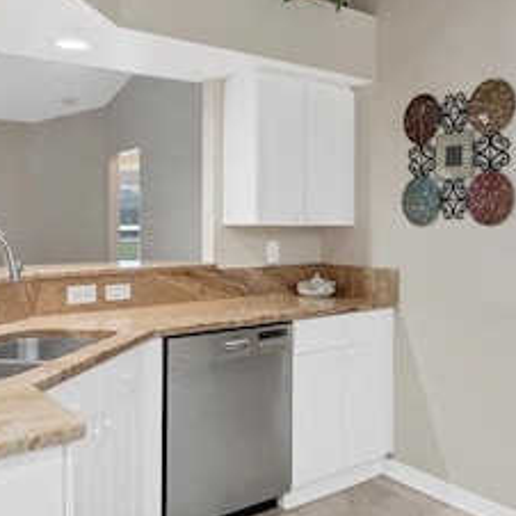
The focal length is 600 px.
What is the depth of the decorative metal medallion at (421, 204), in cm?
309.0
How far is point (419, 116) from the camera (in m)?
3.094
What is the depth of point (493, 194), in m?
2.764
